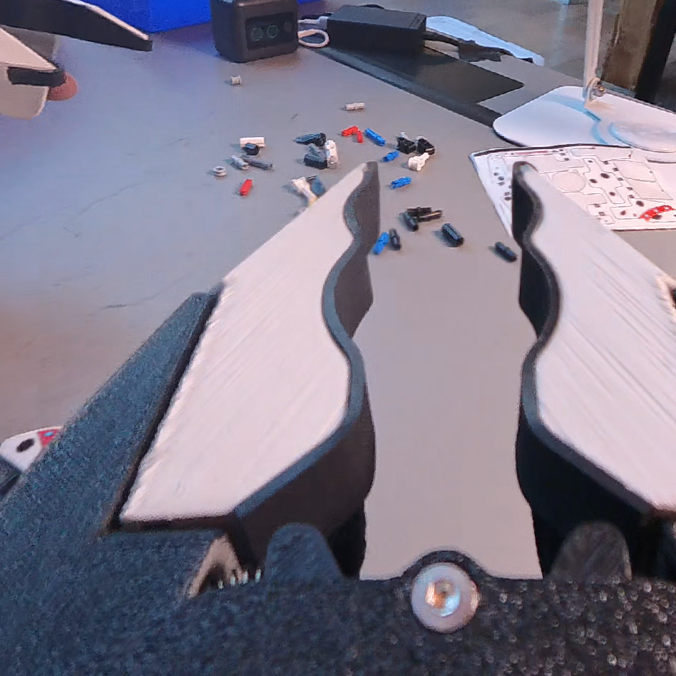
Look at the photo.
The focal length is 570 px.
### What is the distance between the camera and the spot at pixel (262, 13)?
Around 52.3cm.

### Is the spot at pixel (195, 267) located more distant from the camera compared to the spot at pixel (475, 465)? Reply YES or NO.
YES.

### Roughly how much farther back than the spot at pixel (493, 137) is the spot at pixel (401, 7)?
Around 283.5cm.

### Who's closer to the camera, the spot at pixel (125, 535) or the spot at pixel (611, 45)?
The spot at pixel (125, 535).

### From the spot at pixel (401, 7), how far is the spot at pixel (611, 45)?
Around 153.5cm.

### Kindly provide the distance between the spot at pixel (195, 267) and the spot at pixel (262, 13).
Around 33.9cm.

